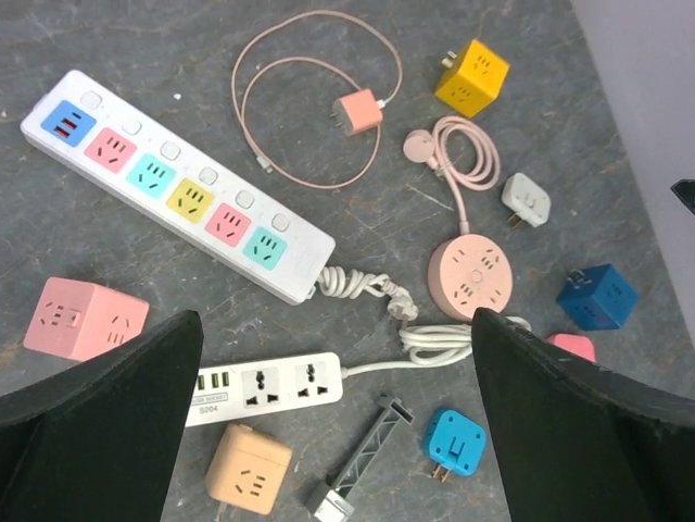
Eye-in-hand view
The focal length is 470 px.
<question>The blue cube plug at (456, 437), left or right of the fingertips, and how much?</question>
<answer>12.9 centimetres to the right, approximately.</answer>
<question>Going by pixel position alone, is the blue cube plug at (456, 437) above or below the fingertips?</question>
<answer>The blue cube plug at (456, 437) appears below the fingertips in the image.</answer>
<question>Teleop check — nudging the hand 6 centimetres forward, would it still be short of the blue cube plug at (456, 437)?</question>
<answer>yes</answer>
